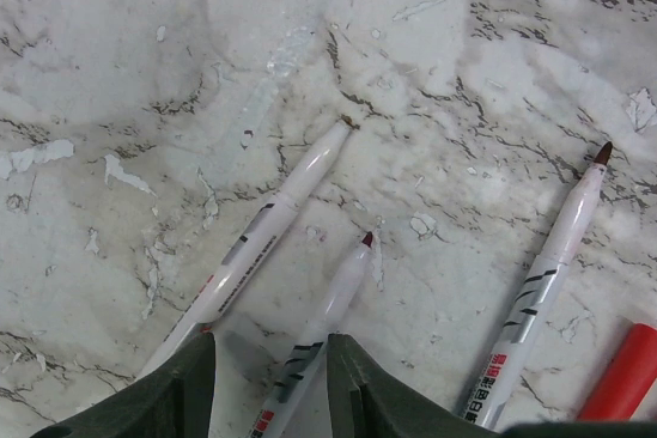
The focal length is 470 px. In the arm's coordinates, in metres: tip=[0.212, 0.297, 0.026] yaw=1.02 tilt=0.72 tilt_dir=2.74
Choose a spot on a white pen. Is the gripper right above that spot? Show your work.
White pen: pixel (494, 387)
Where the gripper would land: (276, 333)
Offset right in the picture ~ 0.069 m
Offset up in the picture ~ -0.014 m
Picture right, in the arm's axes = (cos(yaw), sin(yaw)) = (cos(1.02), sin(1.02)) = (0.523, 0.852)
Picture up, in the arm's axes = (-sin(yaw), cos(yaw)) = (-0.852, 0.523)
Move = offset right * picture right + offset up * picture up = 0.069 * (0.523, 0.852) + (-0.014) * (-0.852, 0.523) = (0.048, 0.051) m
Goal = tip + move = (0.212, 0.297) + (0.048, 0.051) = (0.260, 0.348) m
Distance to move = sqrt(0.048**2 + 0.051**2) = 0.070 m
Lined up (within 0.02 m)? 0.070 >= 0.02, so no
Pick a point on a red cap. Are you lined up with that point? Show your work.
Red cap: pixel (645, 351)
Where the gripper would land: (276, 333)
Offset right in the picture ~ 0.113 m
Offset up in the picture ~ 0.000 m
Picture right, in the arm's axes = (cos(yaw), sin(yaw)) = (cos(1.02), sin(1.02)) = (0.523, 0.852)
Picture up, in the arm's axes = (-sin(yaw), cos(yaw)) = (-0.852, 0.523)
Move = offset right * picture right + offset up * picture up = 0.113 * (0.523, 0.852) + 0.000 * (-0.852, 0.523) = (0.059, 0.096) m
Goal = tip + move = (0.212, 0.297) + (0.059, 0.096) = (0.271, 0.393) m
Distance to move = sqrt(0.059**2 + 0.096**2) = 0.113 m
Lined up (within 0.02 m)? 0.113 >= 0.02, so no
